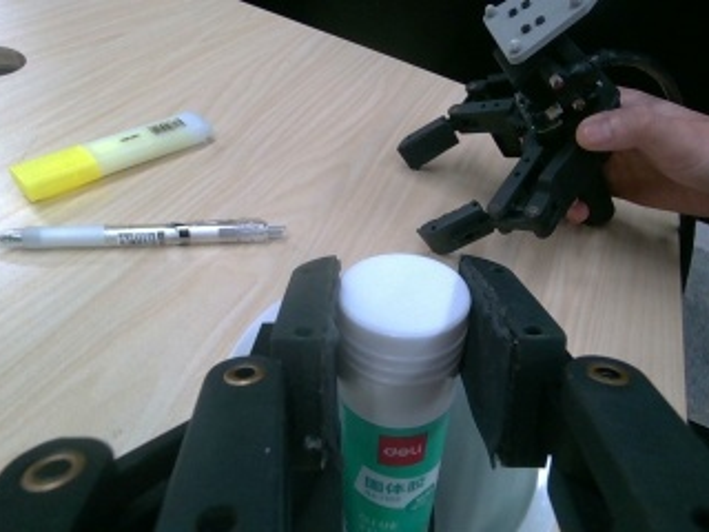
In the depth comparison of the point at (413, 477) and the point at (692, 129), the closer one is the point at (413, 477).
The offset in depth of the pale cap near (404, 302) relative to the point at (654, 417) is 0.031 meters.
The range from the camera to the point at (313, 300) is 0.086 meters.
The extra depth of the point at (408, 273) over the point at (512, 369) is 0.022 meters.
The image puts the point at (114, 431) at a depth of 0.193 meters.
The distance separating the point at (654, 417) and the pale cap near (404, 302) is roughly 0.044 meters.
